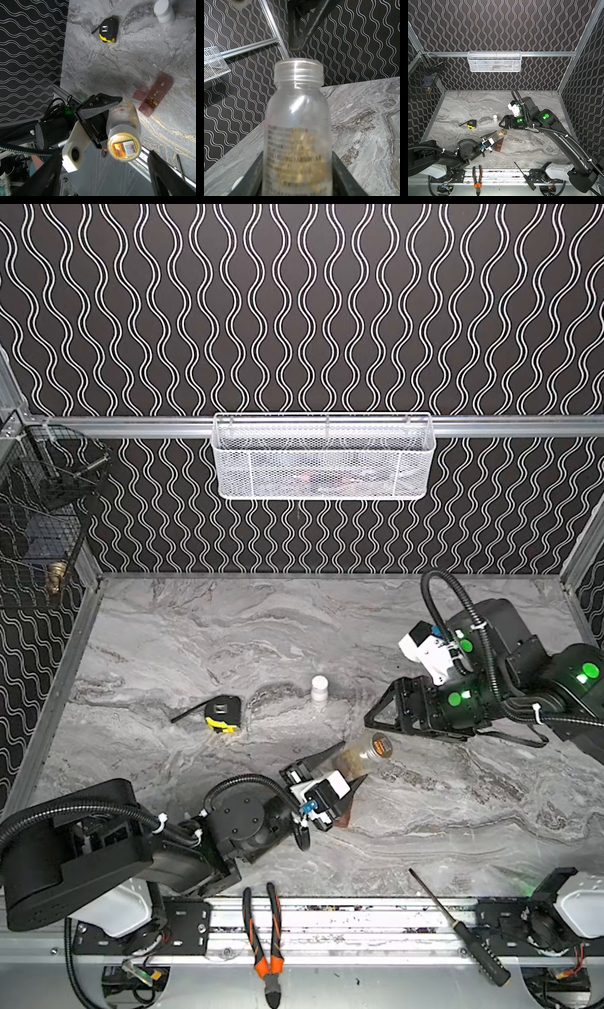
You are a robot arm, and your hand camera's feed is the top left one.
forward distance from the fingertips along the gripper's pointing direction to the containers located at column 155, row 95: 21.4 cm.
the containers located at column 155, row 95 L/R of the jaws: Right.
